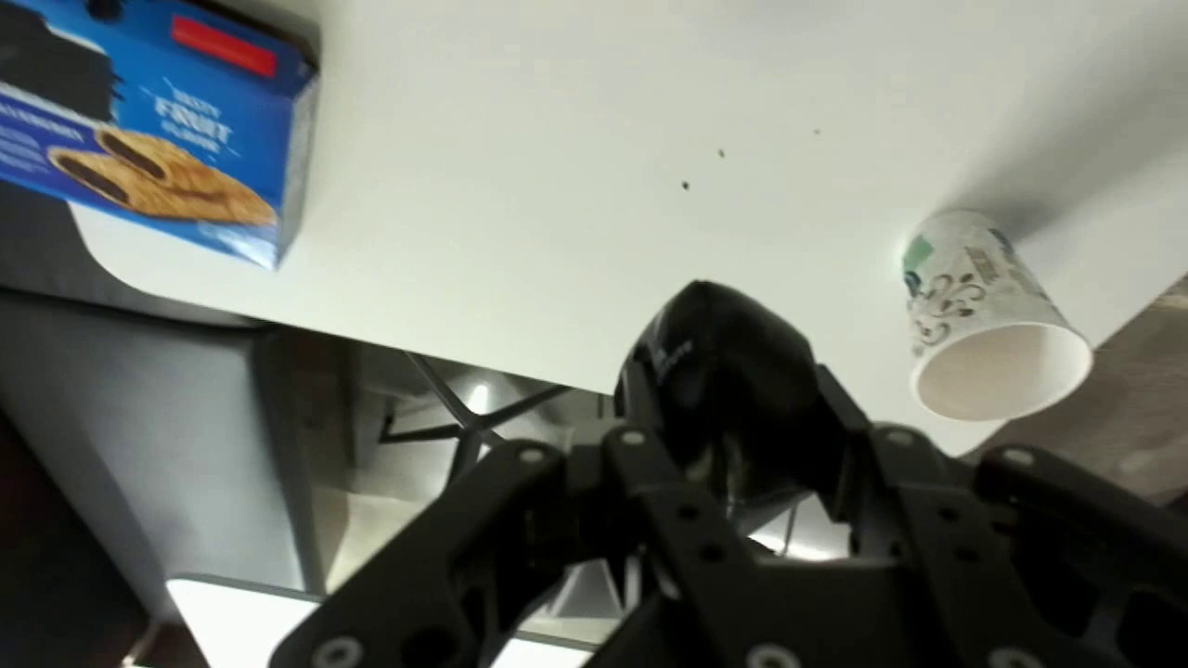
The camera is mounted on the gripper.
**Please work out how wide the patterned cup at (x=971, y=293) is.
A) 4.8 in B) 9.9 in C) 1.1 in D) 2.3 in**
A

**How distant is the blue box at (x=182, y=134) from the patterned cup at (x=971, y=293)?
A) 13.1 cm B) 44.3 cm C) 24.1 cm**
B

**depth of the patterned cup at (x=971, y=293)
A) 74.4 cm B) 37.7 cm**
B

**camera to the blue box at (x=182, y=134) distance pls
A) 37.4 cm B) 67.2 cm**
A

